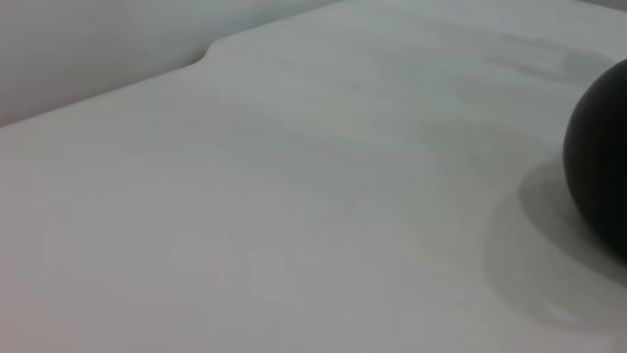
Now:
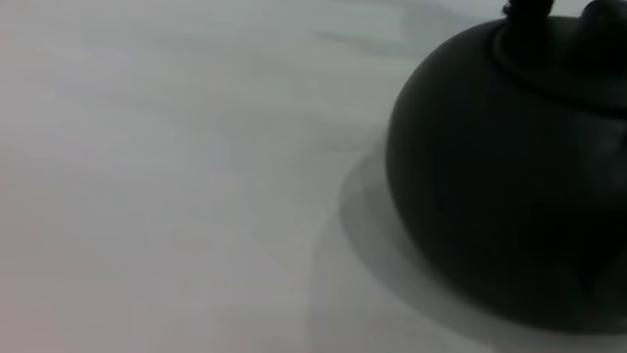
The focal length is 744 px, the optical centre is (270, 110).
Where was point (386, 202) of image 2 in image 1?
[560, 194]
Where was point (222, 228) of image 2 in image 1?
[422, 186]
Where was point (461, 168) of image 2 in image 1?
[622, 141]
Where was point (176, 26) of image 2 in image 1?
[397, 59]
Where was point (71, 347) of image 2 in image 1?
[308, 228]
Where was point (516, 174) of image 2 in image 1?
out of view
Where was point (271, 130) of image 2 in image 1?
[468, 135]
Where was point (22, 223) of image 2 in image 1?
[276, 157]
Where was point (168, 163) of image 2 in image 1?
[383, 141]
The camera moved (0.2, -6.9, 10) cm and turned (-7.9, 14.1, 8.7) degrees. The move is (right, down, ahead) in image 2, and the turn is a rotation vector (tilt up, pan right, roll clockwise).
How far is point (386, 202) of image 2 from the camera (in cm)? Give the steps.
In image 1: (560, 194)
Lens distortion: small
With the camera's turn undone = (560, 194) rotated by (7.9, -14.1, -8.7) degrees = (365, 60)
Parallax in y = 60 - 202 = -142 px
Pixels from centre = 60 - 110 = -50 px
Depth = (focal length * move down - pixels from centre * move ahead) / parallax = (744 * (-6.9) - (-50) * 10) / (-142) = (-5133.6 - (-500)) / (-142) = -4633.6 / (-142) = 32.6 cm
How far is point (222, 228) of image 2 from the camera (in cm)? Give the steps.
In image 1: (422, 186)
Lens distortion: small
With the camera's turn undone = (422, 186) rotated by (7.9, -14.1, -8.7) degrees = (239, 73)
Parallax in y = 73 - 228 = -155 px
Pixels from centre = 73 - 110 = -37 px
Depth = (focal length * move down - pixels from centre * move ahead) / parallax = (744 * (-6.9) - (-37) * 10) / (-155) = (-5133.6 - (-370)) / (-155) = -4763.6 / (-155) = 30.7 cm
